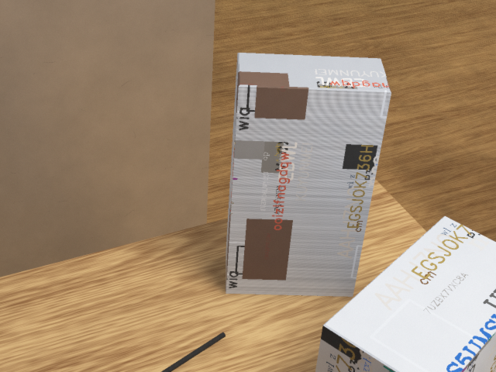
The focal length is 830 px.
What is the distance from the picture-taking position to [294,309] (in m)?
0.561

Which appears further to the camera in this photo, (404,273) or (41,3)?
(41,3)

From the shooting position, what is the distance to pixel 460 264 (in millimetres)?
489

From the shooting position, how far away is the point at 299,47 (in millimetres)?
2387

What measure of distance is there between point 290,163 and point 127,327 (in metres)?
0.152

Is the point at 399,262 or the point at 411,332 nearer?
the point at 411,332

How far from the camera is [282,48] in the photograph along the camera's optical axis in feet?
7.797

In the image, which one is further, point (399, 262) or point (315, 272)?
point (315, 272)

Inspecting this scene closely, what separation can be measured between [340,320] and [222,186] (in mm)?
1400

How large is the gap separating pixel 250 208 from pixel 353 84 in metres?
0.104

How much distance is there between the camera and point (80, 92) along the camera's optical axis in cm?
92.5

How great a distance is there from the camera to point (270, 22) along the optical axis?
2.507 meters

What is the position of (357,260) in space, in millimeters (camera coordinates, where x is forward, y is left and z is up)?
(553, -73, -50)

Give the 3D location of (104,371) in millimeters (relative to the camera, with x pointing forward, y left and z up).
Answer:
(509, 88, -113)

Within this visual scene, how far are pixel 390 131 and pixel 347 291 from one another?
153.3cm

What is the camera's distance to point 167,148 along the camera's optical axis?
102.5 centimetres

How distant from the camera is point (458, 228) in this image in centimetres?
51.6
